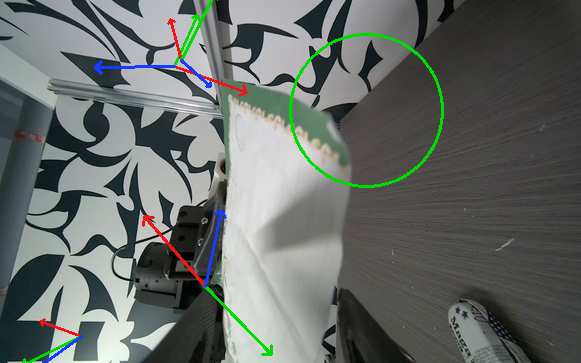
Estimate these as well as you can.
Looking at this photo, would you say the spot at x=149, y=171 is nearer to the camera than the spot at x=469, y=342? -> No.
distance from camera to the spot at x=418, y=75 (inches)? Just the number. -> 15.2
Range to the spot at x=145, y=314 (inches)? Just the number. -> 23.5
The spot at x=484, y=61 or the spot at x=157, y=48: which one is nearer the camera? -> spot at x=484, y=61
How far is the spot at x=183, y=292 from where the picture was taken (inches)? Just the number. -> 10.0
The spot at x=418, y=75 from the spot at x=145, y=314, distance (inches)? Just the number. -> 34.7
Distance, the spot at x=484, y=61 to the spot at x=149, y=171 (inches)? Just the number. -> 31.7
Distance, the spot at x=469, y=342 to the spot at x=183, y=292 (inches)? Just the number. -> 13.4
